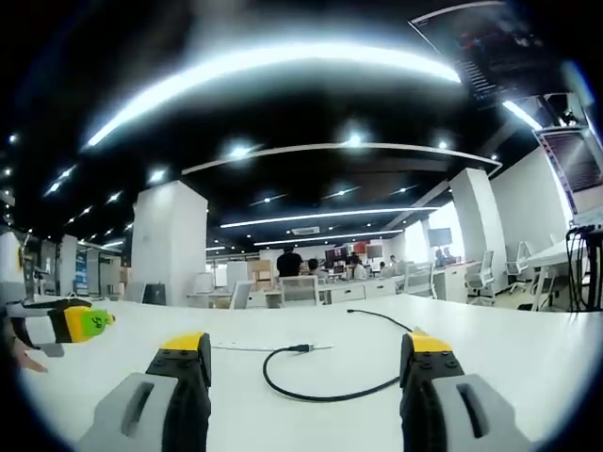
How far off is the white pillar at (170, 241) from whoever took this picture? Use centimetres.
240.8
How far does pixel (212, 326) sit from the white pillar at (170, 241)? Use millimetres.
2417
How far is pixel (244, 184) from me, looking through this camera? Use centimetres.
397.1
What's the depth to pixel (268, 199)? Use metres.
4.683
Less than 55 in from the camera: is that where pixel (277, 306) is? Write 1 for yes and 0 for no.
0
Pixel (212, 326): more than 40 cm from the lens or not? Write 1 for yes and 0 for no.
1
